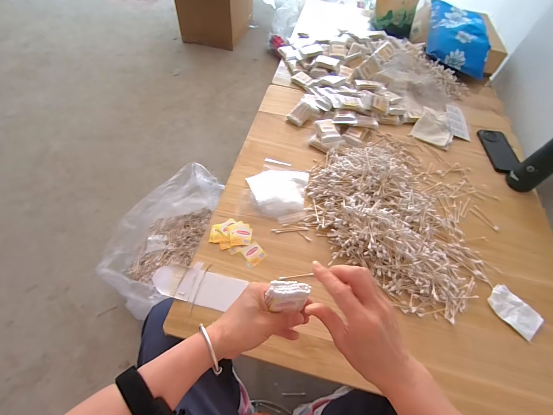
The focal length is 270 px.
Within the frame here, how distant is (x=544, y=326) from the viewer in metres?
0.474

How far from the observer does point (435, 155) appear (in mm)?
709

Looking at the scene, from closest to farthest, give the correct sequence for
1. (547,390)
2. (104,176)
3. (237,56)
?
(547,390) < (104,176) < (237,56)

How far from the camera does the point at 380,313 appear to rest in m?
0.269

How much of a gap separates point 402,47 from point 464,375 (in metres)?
0.910

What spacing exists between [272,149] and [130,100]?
4.925ft

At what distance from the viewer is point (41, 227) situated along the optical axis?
4.070ft

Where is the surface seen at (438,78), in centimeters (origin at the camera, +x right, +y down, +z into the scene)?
(50.6, -40.4, 84.0)

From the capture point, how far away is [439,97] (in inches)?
32.91

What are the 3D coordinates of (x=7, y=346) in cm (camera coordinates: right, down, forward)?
(-99.1, 50.9, 99.1)

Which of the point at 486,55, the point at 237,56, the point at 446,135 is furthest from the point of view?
the point at 237,56

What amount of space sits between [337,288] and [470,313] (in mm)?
378

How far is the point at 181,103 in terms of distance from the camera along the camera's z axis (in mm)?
1717

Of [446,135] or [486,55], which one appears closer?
[446,135]

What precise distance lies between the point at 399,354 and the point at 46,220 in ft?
5.093

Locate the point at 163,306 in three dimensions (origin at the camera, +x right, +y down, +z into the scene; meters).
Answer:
(-0.235, 0.205, 0.560)

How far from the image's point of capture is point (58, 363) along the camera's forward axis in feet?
3.060

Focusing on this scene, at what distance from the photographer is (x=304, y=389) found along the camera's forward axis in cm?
83.8

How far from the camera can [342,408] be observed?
63.7cm

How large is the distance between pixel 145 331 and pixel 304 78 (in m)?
0.817

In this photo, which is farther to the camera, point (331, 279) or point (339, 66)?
point (339, 66)

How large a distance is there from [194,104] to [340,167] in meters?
1.380

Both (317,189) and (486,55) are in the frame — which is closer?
(317,189)
